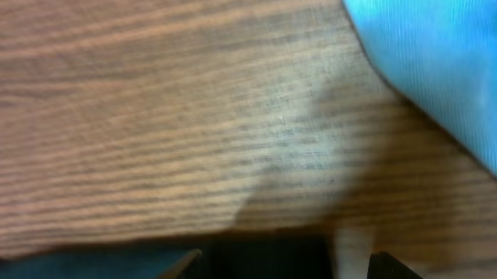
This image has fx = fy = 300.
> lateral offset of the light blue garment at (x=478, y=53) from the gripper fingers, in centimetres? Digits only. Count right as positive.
5.4
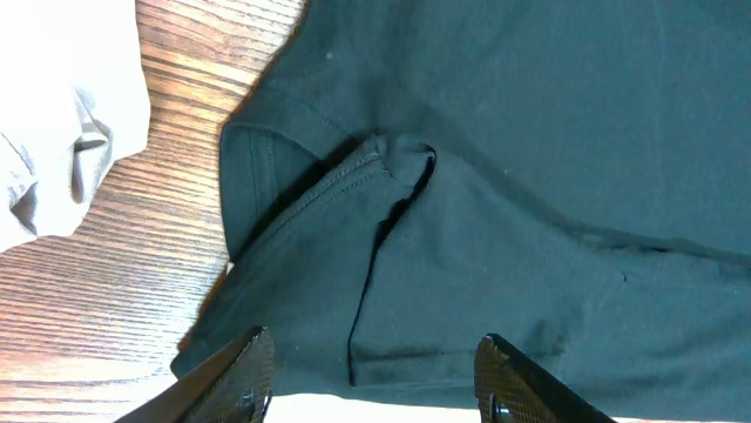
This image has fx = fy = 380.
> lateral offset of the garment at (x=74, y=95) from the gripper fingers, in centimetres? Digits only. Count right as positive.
-10.7
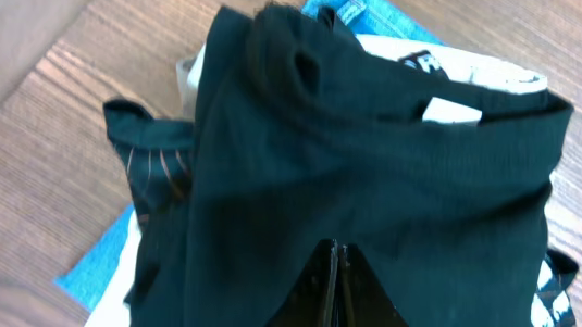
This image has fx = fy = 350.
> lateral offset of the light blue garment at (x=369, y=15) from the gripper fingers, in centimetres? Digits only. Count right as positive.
2.2
